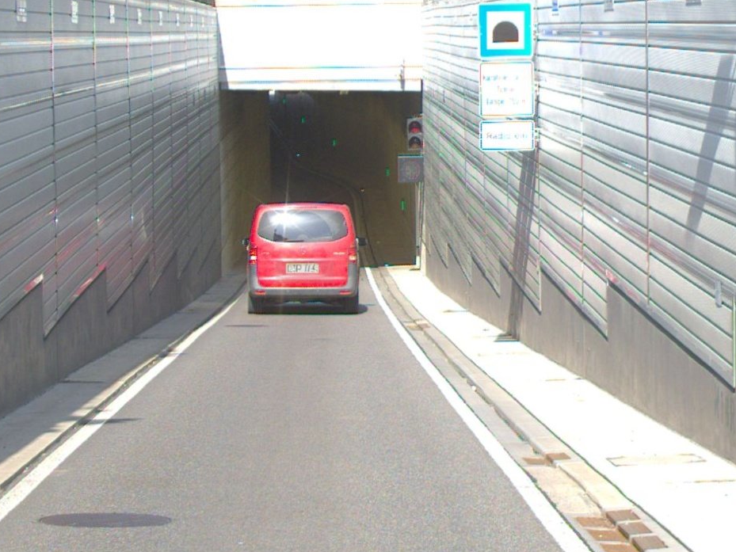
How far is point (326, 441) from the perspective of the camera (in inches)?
743

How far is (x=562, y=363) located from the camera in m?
27.7

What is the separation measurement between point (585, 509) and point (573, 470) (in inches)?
85.2

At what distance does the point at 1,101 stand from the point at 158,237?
52.2 feet

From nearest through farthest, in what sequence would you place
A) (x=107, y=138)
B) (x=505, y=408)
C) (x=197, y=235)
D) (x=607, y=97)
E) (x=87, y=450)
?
(x=87, y=450)
(x=505, y=408)
(x=607, y=97)
(x=107, y=138)
(x=197, y=235)

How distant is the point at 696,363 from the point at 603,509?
14.8ft

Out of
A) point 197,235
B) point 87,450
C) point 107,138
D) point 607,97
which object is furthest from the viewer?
point 197,235

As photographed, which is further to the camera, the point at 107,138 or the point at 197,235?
the point at 197,235

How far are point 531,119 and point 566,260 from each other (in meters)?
1.59

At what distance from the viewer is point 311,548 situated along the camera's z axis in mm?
12769

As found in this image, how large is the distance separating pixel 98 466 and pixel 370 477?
1.82 meters

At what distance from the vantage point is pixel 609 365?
2528 cm

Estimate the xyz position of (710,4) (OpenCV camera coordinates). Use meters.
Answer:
(2.27, -1.79, 17.98)

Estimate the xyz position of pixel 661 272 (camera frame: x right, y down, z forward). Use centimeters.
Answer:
(225, -2, 2083)

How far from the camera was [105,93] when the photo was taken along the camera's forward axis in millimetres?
28082

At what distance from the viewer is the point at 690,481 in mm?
15447

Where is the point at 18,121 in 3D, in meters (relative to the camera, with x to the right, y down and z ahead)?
(-2.60, -1.14, 20.18)

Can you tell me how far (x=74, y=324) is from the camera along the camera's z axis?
2412 cm

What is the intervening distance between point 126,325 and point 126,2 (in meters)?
3.78

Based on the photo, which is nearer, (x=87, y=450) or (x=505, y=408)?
(x=87, y=450)

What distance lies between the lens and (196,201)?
145 feet

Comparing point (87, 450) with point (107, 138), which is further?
point (107, 138)

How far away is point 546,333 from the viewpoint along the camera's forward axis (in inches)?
1299
